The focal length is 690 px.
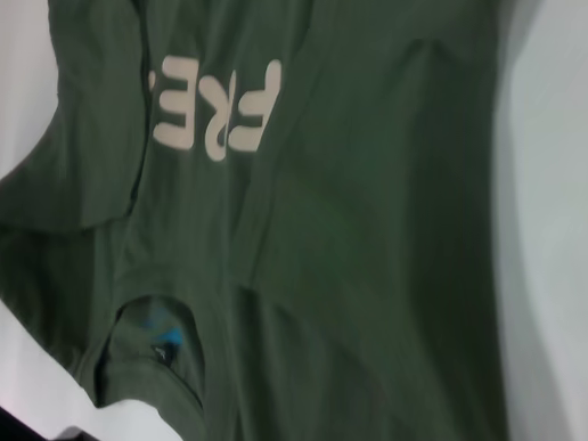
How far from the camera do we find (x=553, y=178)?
0.251 metres

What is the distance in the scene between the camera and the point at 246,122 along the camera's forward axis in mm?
381

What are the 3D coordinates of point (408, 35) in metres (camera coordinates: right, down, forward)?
(0.047, -0.076, 0.288)

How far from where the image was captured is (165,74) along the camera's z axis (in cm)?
44.0

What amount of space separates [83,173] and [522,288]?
1.225 feet

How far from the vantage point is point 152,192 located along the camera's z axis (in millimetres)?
449

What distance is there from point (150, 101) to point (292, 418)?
0.248m

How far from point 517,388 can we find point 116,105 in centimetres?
35.4

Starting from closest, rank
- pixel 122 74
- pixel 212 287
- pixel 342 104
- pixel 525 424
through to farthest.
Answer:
1. pixel 525 424
2. pixel 342 104
3. pixel 212 287
4. pixel 122 74

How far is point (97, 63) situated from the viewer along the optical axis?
0.529m

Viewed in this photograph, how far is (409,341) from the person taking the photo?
27.5 centimetres

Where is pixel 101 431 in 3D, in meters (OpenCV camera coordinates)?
(-0.136, 0.150, 0.493)

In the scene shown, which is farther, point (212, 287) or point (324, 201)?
point (212, 287)

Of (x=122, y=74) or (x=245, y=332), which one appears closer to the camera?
(x=245, y=332)

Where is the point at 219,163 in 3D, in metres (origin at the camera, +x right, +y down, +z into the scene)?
(-0.043, -0.033, 0.401)

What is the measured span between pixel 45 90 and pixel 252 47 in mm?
331

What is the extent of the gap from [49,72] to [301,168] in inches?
15.51

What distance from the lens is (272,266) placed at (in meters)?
0.341

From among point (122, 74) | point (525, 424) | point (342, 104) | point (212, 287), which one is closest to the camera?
point (525, 424)

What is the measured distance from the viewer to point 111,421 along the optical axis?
0.483 metres

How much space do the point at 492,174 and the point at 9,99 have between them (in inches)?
23.45

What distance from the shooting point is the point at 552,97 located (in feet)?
0.827

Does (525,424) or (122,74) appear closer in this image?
(525,424)
